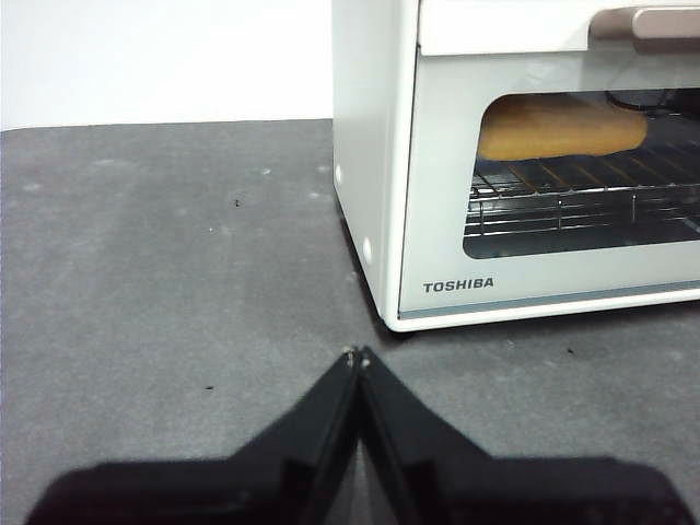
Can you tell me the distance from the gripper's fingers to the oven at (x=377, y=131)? ~0.162 m
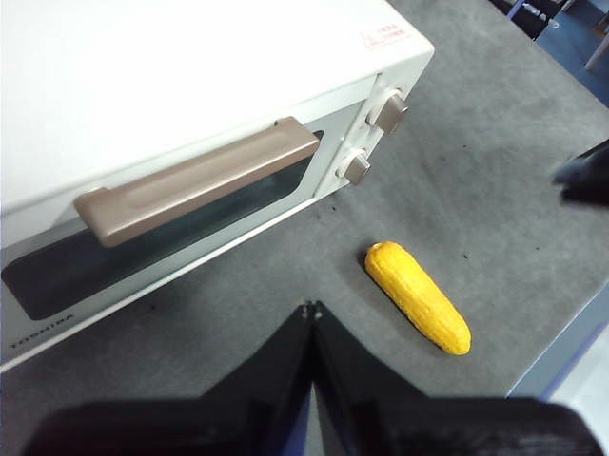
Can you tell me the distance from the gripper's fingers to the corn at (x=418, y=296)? ~0.326 m
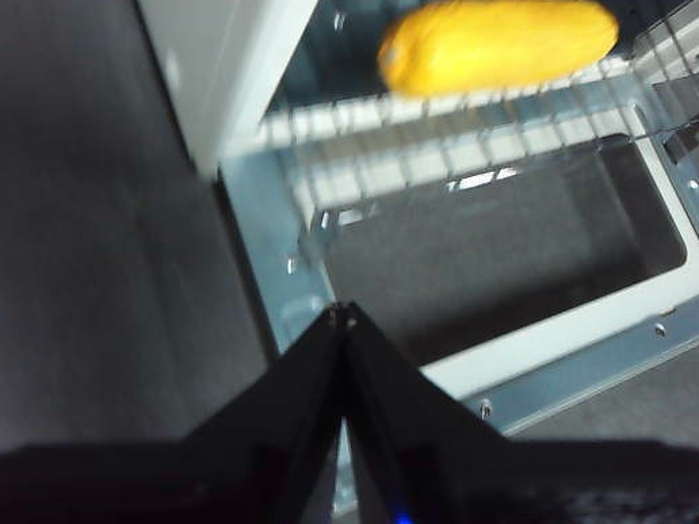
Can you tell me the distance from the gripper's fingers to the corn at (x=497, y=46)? ~0.185 m
